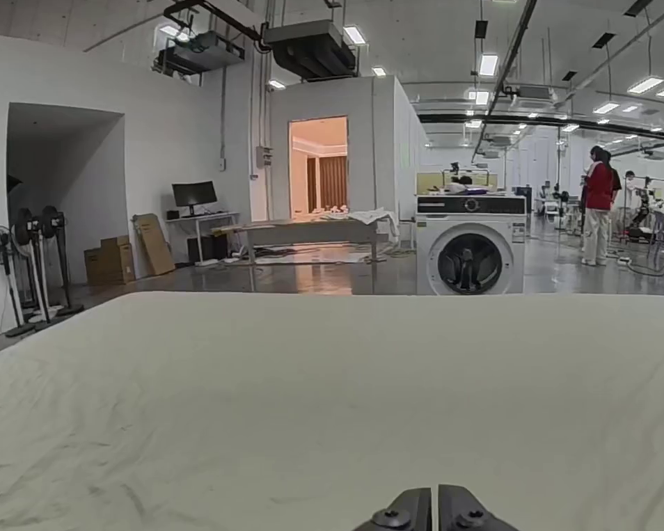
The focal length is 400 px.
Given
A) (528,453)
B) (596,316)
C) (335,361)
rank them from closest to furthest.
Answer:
1. (528,453)
2. (335,361)
3. (596,316)

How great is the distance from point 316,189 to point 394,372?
731.9 cm

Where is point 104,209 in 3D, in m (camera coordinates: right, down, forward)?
(-3.453, -0.910, 5.434)

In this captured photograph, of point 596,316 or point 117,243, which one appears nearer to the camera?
point 596,316

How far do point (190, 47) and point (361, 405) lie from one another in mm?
6709

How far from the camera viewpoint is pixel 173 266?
19.186 ft

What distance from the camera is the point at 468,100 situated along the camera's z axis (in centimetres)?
807.0

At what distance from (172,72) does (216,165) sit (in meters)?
1.911

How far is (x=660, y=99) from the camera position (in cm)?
599.6

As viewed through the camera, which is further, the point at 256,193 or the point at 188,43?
the point at 256,193

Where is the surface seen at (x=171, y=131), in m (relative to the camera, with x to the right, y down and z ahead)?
(-2.701, -2.194, 6.097)

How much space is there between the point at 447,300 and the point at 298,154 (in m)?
7.071

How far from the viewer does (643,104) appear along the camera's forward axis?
6211 millimetres

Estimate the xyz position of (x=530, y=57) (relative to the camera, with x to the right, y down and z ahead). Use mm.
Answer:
(4031, -4821, 7316)

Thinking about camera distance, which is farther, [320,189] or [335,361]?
[320,189]

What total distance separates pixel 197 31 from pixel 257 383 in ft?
22.485

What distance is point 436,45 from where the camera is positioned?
800.7cm

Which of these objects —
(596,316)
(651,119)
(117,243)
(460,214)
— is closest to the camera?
(596,316)

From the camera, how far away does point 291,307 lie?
3.311ft

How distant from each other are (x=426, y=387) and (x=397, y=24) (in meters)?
9.534

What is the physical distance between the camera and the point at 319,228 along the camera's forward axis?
213.4 cm

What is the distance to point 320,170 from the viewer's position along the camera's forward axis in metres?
7.626

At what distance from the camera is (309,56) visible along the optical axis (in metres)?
5.912
